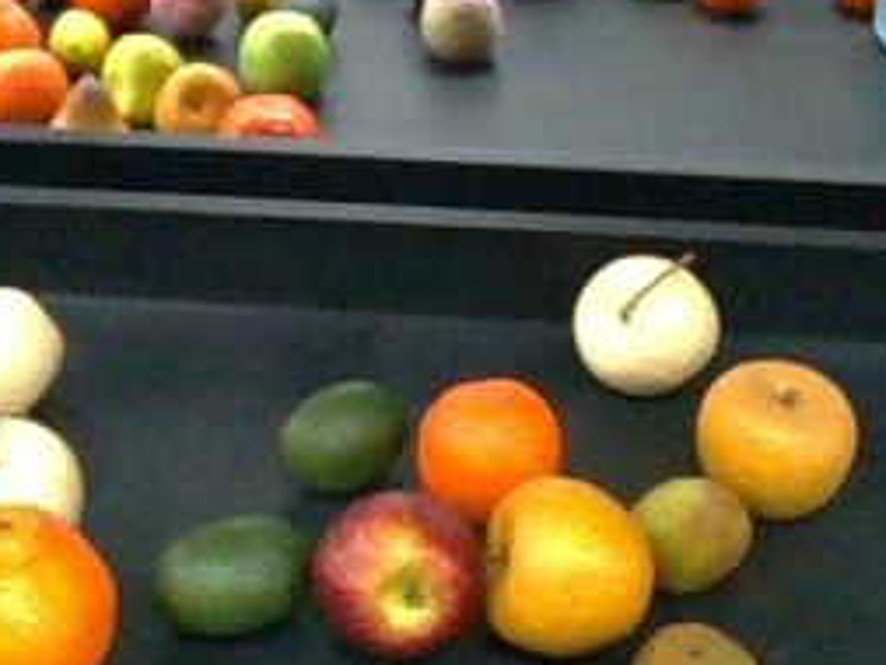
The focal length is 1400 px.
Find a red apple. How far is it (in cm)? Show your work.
Pixel: (397, 558)
Endpoints: (395, 491), (395, 659)
Span in pixels = 659 - 491 = 168 px
Actual span ≈ 8.1 cm
Depth = focal length · actual span / span in pixels = 1400 · 8.1 / 168 = 67.5 cm
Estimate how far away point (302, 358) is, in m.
0.937
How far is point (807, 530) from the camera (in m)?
0.775
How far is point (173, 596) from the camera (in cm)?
68.8
